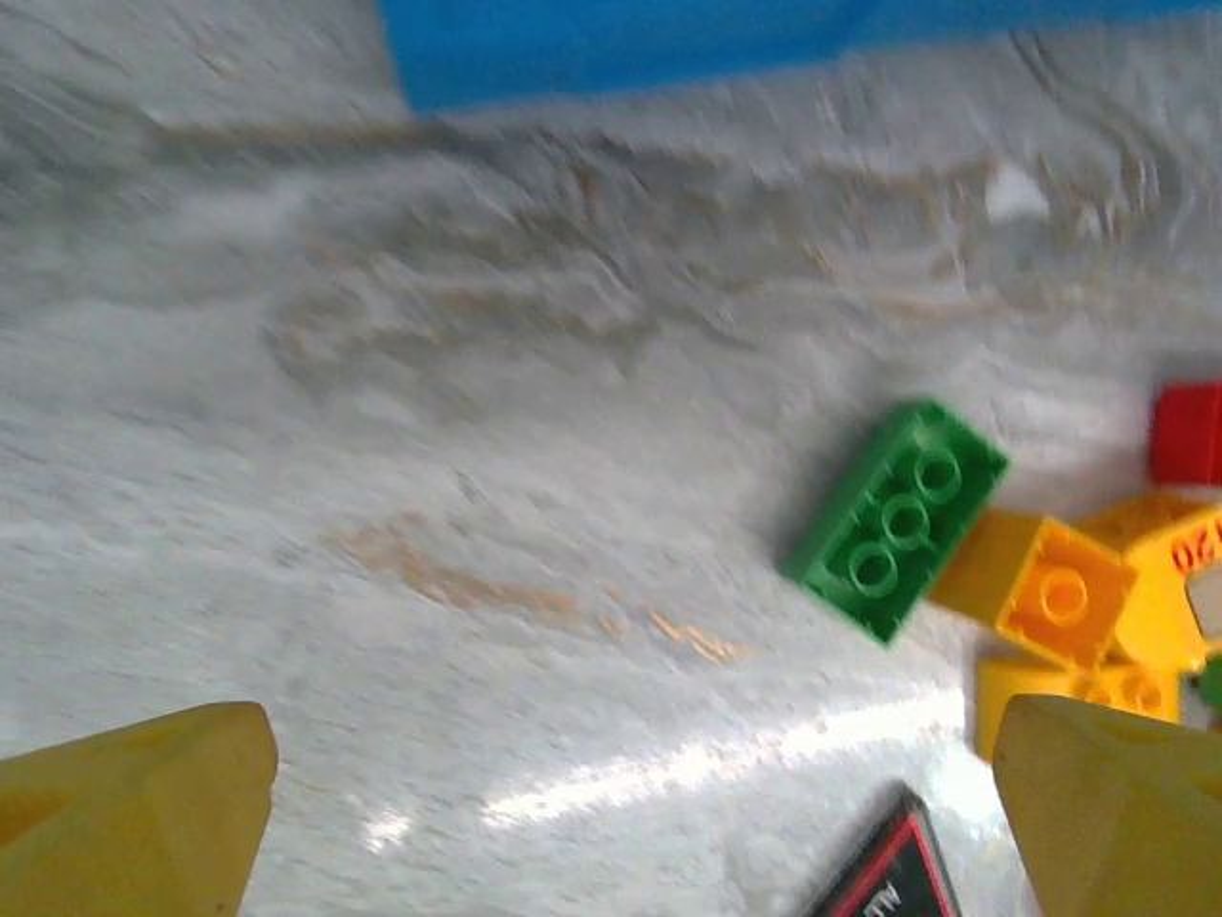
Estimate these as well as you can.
In reality, the green lego seen at (900, 518) is 37 millimetres wide.
The green lego seen at (900, 518) lies at roughly 209 millimetres from the camera.
Along the camera's viewing axis, the triangle seen at (886, 870) is 222 millimetres out.
The span of the green lego seen at (900, 518) along its longest direction is 63 millimetres.
